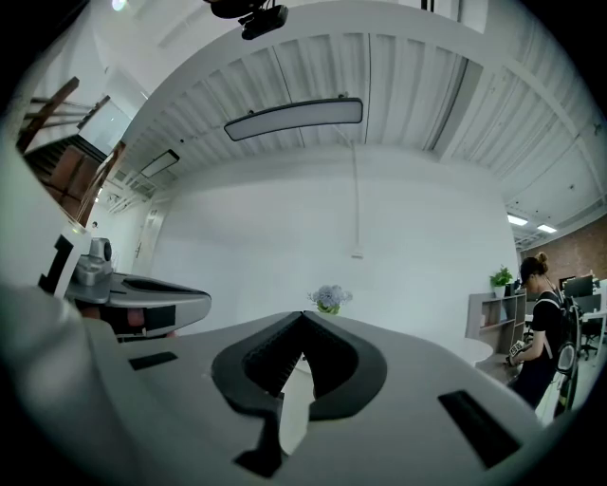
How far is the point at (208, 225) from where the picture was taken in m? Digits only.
1.55

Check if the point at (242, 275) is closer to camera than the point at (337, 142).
Yes

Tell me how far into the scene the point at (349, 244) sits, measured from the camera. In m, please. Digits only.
1.12

